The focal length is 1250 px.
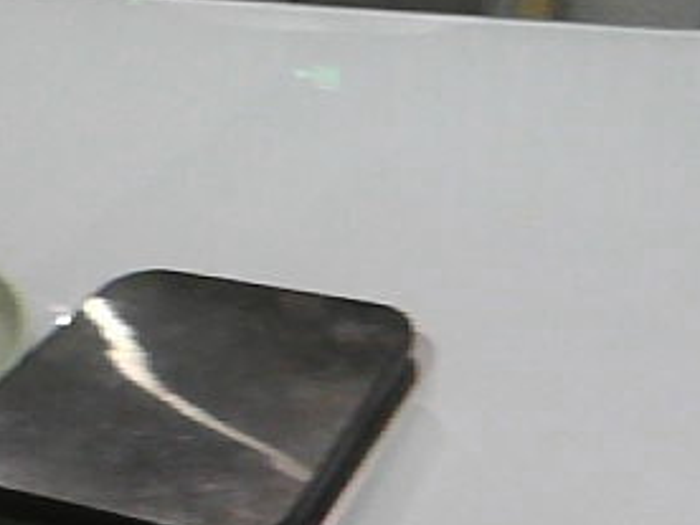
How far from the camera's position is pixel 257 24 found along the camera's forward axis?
0.923m

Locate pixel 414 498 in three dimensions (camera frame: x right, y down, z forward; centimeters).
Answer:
(2.3, 8.4, 44.4)

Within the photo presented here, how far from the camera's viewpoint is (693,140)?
2.294ft

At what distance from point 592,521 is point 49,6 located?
705 millimetres

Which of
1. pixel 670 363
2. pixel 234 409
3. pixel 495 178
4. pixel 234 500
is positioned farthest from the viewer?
pixel 495 178

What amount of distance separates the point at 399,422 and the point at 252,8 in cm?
54.2

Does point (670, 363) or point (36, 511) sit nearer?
point (36, 511)

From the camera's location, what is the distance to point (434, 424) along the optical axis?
480 mm

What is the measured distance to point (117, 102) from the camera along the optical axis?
802mm

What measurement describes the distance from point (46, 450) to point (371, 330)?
0.127 metres

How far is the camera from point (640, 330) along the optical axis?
1.751ft

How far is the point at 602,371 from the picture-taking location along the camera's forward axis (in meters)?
0.508

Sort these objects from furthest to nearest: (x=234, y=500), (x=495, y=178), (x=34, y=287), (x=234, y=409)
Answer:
(x=495, y=178) → (x=34, y=287) → (x=234, y=409) → (x=234, y=500)

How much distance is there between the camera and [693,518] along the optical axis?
42.9cm

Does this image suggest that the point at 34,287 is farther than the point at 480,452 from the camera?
Yes

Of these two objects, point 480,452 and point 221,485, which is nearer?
point 221,485

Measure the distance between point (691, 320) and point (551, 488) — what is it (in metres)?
0.131

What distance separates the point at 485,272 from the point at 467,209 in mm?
67

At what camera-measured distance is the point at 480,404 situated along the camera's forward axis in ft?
1.610

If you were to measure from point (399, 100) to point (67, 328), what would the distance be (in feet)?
1.146

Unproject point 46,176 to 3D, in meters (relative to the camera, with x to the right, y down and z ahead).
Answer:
(-0.171, -0.048, 0.707)

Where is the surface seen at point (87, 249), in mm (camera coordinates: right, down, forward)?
(-132, -6, 627)

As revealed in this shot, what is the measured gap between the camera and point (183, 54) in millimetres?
872
